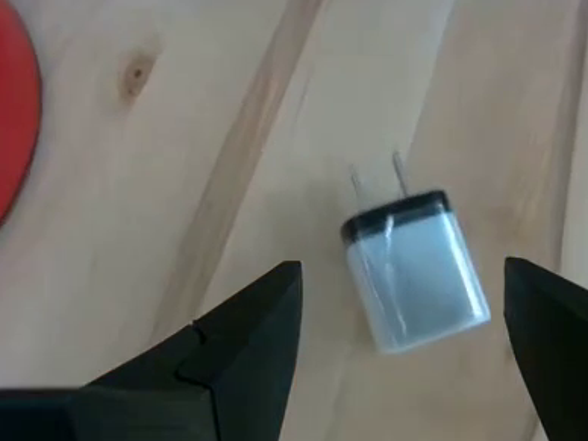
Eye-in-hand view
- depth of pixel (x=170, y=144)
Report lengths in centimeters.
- 16.3 centimeters, roughly.
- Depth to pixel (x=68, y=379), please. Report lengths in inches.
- About 5.9 inches from the camera.
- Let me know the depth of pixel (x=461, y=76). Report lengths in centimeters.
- Its depth is about 16.1 centimeters.
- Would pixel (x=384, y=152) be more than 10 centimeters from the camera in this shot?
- yes
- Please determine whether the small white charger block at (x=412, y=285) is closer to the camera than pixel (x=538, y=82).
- yes
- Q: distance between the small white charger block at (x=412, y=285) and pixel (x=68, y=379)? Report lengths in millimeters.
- I'd say 100 millimeters.
